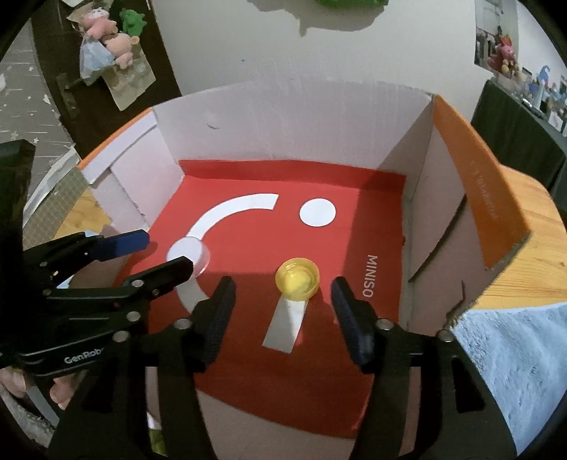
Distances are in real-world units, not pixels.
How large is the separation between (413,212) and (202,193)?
0.730 feet

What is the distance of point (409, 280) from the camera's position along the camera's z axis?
0.139 meters

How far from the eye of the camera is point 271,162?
211 mm

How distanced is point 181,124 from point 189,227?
11.4 centimetres

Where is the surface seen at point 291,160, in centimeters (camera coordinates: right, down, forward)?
(0.9, -6.3, 20.4)

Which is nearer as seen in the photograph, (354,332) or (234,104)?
(354,332)

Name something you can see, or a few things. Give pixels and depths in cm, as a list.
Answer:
- yellow bottle cap [297, 279]: 15.2 cm
- cardboard box [284, 117]: 17.3 cm

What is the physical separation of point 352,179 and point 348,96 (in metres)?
0.080

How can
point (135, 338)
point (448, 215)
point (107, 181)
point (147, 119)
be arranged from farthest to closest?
point (147, 119), point (107, 181), point (448, 215), point (135, 338)

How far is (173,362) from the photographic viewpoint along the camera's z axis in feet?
0.173

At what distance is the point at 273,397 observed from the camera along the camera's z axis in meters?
0.104

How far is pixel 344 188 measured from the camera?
203mm

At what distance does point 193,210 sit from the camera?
0.745ft

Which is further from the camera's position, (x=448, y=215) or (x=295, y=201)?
(x=295, y=201)

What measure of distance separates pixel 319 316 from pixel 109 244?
0.565 ft

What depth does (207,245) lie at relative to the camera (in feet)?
0.637

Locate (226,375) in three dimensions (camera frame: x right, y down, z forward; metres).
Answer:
(-0.037, 0.100, 0.118)

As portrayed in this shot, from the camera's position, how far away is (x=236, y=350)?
13.0 cm
